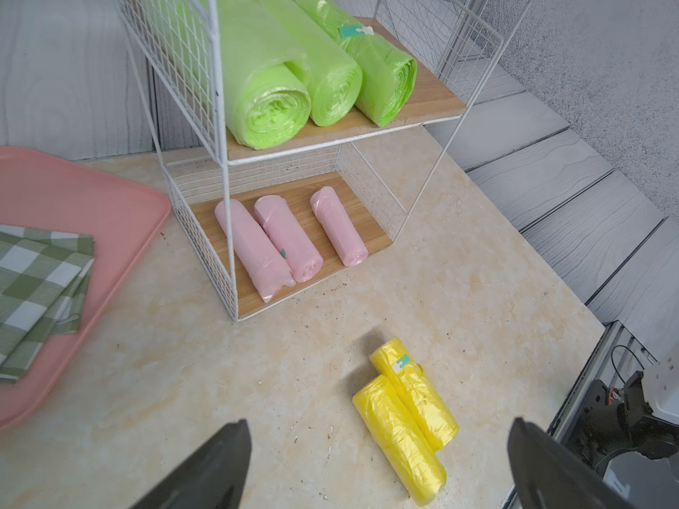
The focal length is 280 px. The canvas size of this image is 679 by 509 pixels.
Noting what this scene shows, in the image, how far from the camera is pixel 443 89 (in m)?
0.342

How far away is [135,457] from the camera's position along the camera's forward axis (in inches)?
11.54

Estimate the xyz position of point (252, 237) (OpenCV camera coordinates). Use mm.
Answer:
(-113, -19, 397)

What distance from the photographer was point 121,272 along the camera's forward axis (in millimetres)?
385

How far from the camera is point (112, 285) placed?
374 millimetres

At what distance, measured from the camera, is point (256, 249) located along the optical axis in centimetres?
38.8

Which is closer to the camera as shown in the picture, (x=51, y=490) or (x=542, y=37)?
(x=51, y=490)

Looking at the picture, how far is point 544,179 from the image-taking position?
2.099 ft

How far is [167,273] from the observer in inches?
15.81

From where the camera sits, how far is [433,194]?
0.655 metres

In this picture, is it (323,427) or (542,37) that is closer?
(323,427)

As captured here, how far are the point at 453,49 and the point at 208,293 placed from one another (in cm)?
75.1

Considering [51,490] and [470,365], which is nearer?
[51,490]

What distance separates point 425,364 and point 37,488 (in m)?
0.420

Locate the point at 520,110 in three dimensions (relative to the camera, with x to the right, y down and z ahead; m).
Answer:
(0.423, -0.313, 0.638)

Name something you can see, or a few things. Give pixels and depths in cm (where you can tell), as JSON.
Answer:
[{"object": "pink tray", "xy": [86, 211], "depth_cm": 41.7}, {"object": "folded green-white checkered cloth", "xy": [12, 286]}]

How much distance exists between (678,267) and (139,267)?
3.122 feet

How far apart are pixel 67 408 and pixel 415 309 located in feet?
1.409
